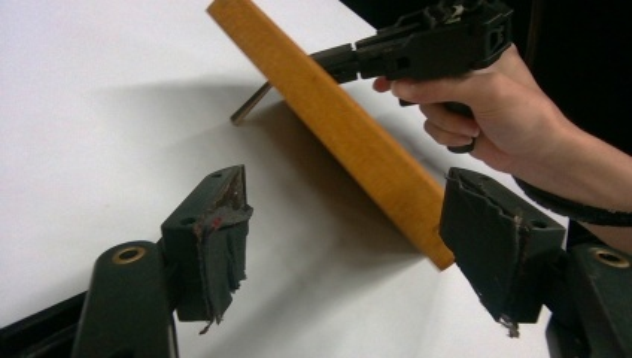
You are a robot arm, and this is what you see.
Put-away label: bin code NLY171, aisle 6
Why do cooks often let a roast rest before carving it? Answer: Resting helps the meat hold on to its juices when it is cut.
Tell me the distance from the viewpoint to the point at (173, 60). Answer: 248 millimeters
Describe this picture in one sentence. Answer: A slanted orange-brown board is on a white surface, with a person's hand holding a black device behind it and two worn dark gripper jaws in the foreground.
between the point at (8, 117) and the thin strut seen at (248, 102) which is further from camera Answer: the thin strut seen at (248, 102)
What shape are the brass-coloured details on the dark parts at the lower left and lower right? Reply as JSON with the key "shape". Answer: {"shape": "ring"}
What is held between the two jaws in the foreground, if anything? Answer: Nothing, the jaws are apart
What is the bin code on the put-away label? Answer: The bin code is NLY171.
